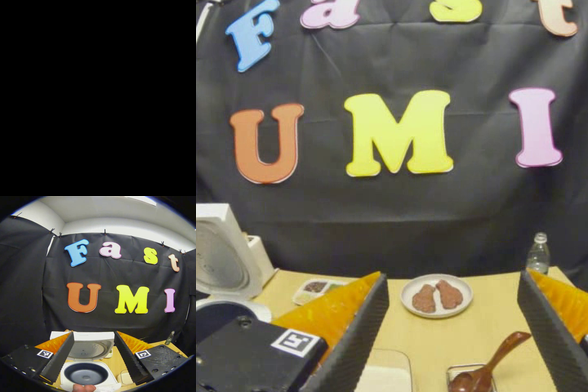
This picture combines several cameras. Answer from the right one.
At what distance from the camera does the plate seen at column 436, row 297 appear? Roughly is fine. Approx. 27 in
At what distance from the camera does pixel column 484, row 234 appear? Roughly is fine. Approx. 34 in
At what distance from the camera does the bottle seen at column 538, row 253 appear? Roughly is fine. Approx. 22 in
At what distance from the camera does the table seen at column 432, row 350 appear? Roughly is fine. Approx. 20 in
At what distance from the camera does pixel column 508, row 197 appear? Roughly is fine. Approx. 32 in
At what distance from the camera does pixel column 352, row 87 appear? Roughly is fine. Approx. 33 in
